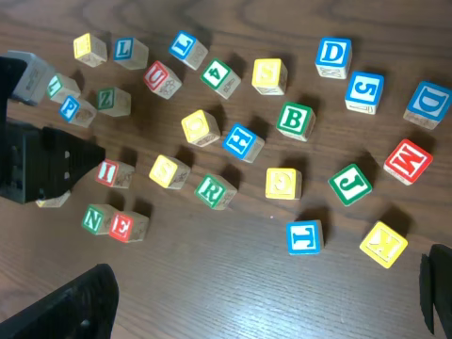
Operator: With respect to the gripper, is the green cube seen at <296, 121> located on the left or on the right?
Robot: Right.
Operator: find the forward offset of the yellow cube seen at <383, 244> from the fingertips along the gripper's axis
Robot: 5.7 inches.
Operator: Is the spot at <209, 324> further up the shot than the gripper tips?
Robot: Nope.
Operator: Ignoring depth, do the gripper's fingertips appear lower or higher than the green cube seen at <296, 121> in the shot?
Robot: Lower.
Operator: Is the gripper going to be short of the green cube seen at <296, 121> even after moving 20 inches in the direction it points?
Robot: Nope.
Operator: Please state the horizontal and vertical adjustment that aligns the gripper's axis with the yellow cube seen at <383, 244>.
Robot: Right 4.2 inches, then down 4.0 inches.
